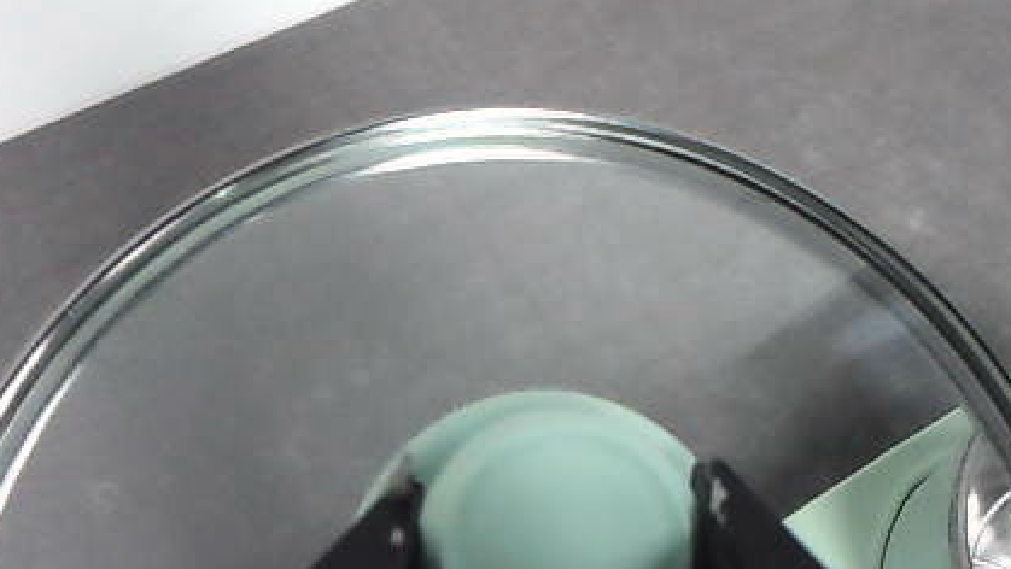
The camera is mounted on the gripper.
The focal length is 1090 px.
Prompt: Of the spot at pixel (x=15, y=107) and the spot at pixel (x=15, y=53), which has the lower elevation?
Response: The spot at pixel (x=15, y=107) is lower.

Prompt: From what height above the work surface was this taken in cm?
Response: It's 46.8 centimetres up.

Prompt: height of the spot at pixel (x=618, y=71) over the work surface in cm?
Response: Its height is 0.0 centimetres.

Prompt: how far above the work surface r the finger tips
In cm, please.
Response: The drop is 34.8 centimetres.

